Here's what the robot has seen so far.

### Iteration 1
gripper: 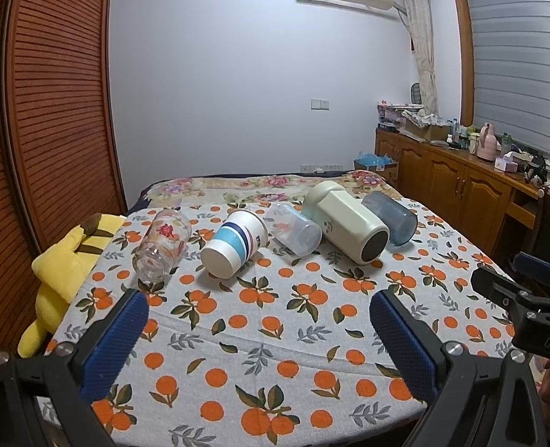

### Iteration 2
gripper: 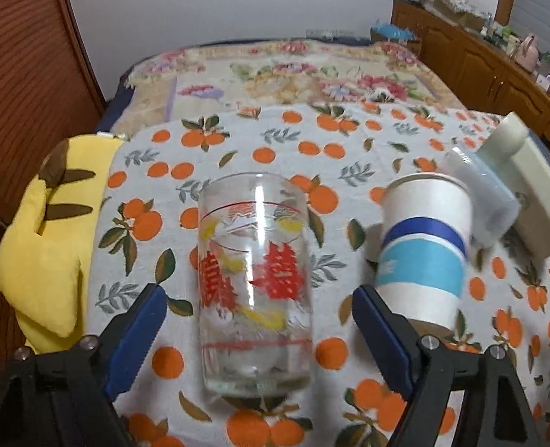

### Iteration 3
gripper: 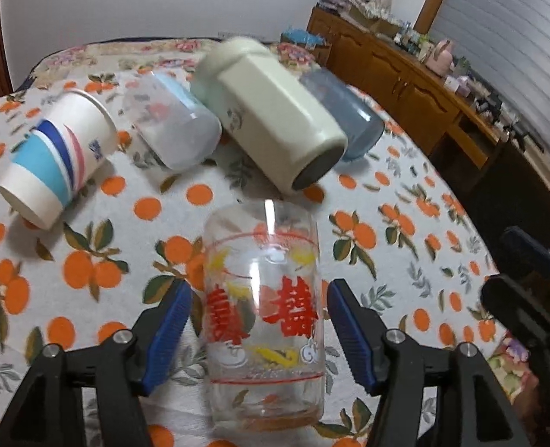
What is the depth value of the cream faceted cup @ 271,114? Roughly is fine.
~0.18 metres

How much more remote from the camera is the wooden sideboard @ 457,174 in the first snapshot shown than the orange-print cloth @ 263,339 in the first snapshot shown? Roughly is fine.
~1.13 metres

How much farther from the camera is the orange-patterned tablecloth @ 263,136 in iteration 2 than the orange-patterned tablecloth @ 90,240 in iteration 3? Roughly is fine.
0.10 metres

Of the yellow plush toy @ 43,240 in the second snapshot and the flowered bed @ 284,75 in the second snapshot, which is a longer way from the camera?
the flowered bed

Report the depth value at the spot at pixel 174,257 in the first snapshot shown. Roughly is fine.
~0.34 metres

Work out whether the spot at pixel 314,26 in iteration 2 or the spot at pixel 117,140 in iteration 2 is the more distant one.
the spot at pixel 314,26 in iteration 2

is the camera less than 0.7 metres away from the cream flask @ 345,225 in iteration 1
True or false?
true

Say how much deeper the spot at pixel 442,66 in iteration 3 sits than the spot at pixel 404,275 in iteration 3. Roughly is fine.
~0.92 metres

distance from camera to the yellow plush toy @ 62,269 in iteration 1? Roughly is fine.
~0.42 metres

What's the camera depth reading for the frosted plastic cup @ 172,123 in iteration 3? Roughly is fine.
~0.17 metres

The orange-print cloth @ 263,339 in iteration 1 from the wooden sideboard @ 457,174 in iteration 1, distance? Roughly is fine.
~1.70 metres

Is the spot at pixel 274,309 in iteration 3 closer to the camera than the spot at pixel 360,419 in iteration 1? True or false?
true

